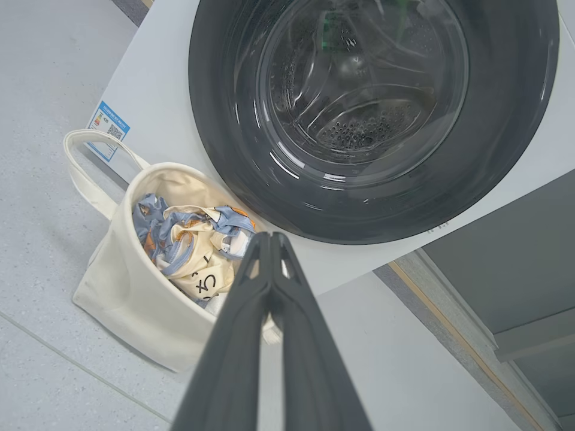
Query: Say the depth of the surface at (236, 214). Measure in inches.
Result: 20.7 inches
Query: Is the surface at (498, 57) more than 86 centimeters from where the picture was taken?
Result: no
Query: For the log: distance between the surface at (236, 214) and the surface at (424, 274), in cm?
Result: 125.4 centimeters
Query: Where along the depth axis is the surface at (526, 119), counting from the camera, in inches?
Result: 14.7 inches
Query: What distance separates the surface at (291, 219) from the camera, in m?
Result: 0.526 meters
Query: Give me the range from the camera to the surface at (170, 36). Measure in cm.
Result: 43.5 centimeters
